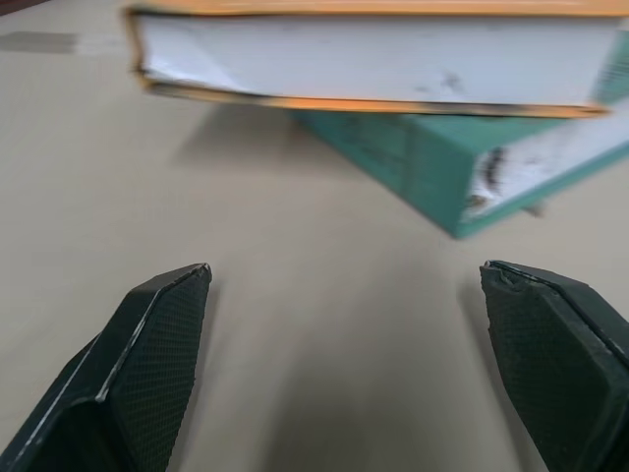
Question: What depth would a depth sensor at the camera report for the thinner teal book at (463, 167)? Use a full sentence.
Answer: By my estimate, the thinner teal book at (463, 167) is 4 inches from the camera.

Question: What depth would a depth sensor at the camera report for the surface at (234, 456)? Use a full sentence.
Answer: By my estimate, the surface at (234, 456) is 3 inches from the camera.

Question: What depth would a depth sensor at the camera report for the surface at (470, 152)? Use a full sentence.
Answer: By my estimate, the surface at (470, 152) is 4 inches from the camera.

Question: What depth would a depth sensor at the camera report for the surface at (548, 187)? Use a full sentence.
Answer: By my estimate, the surface at (548, 187) is 6 inches from the camera.

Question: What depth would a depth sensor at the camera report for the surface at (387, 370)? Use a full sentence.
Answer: By my estimate, the surface at (387, 370) is 4 inches from the camera.

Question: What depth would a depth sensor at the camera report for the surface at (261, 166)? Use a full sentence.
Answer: By my estimate, the surface at (261, 166) is 7 inches from the camera.

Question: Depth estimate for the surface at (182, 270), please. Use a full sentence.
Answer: From where the picture was taken, the surface at (182, 270) is about 4 inches away.

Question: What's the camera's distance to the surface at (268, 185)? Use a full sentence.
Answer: By my estimate, the surface at (268, 185) is 6 inches from the camera.

